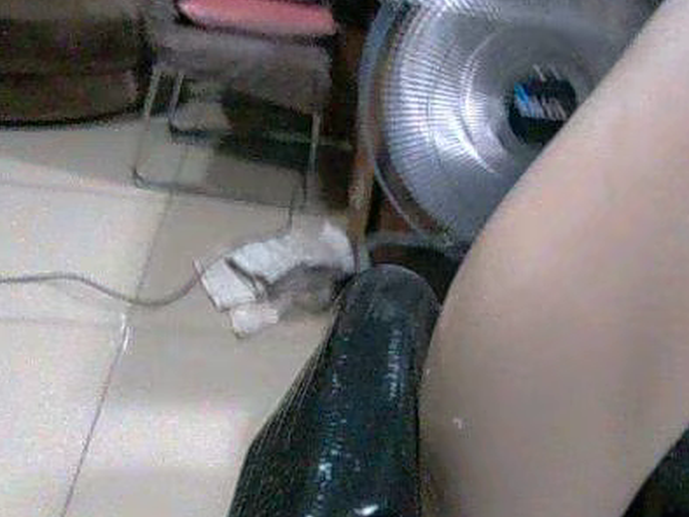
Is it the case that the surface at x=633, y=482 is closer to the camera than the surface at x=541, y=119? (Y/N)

Y

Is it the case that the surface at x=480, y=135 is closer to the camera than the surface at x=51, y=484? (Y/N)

Y

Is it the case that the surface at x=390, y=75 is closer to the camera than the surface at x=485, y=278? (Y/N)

N

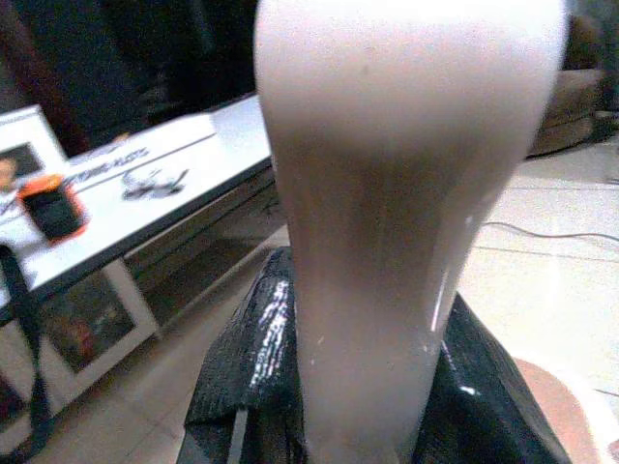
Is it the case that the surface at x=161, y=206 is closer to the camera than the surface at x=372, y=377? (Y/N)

N

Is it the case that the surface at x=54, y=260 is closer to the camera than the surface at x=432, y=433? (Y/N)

N

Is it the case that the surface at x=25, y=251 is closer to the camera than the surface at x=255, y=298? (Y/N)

N

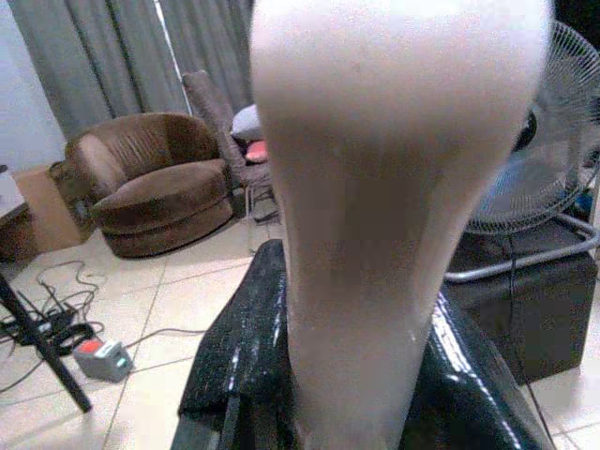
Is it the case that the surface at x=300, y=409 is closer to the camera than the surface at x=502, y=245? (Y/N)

Y

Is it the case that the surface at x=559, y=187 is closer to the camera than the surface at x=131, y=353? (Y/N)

Y

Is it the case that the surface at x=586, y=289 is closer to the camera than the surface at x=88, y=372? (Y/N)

Y

